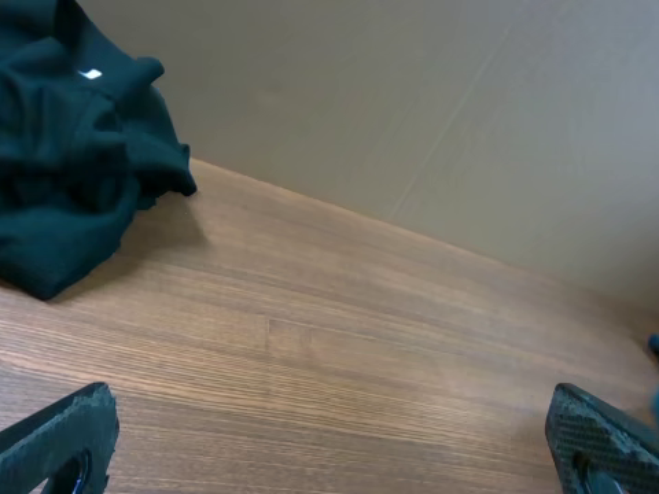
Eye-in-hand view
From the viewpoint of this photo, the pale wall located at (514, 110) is 58.6 centimetres away.
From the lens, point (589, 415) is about 8.0 centimetres away.
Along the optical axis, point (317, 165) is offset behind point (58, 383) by 35.0 centimetres.
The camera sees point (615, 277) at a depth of 78.3 centimetres.
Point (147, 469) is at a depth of 24.3 centimetres.
